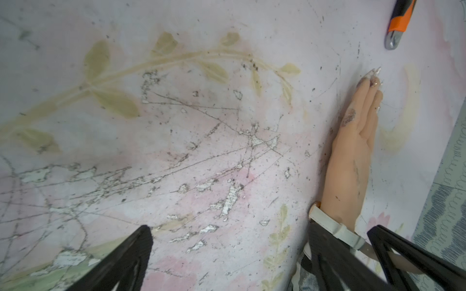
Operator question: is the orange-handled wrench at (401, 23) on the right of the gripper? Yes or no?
yes
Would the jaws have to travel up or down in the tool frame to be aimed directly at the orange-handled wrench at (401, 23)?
up
